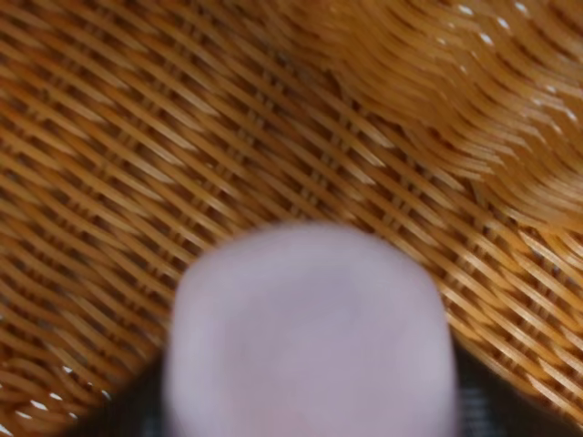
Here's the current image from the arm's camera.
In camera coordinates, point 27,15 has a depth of 15.5 centimetres.
